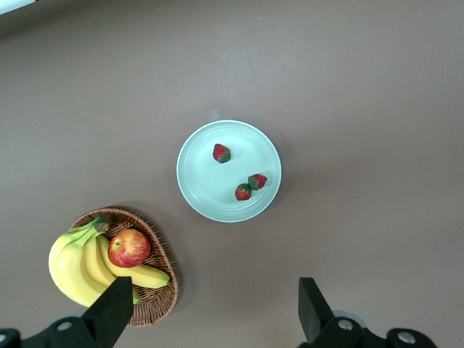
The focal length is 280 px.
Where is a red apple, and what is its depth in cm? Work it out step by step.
Location: (129, 246)
Edge pixels: (109, 247), (150, 247)
Span in the image = 150 - 109 = 41 px
Physical span ~ 7.7 cm
Distance = focal length * physical span / span in the image = 280 * 7.7 / 41 = 52.6 cm
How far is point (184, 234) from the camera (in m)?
0.591
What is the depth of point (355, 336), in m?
0.097
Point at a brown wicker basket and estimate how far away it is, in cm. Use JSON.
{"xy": [156, 304], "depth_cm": 62.0}
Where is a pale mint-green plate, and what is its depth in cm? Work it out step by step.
Location: (208, 181)
Edge pixels: (177, 171), (280, 171)
Span in the image = 280 - 177 = 103 px
Physical span ~ 19.7 cm
Distance = focal length * physical span / span in the image = 280 * 19.7 / 103 = 53.6 cm
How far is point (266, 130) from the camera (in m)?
0.534
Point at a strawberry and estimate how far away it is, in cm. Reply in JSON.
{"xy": [243, 190], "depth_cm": 53.0}
